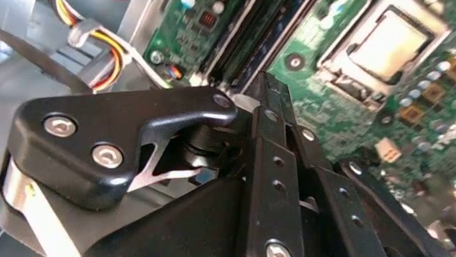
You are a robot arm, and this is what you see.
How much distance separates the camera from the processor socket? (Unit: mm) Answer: around 193 millimetres
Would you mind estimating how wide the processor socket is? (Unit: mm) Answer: around 67 millimetres
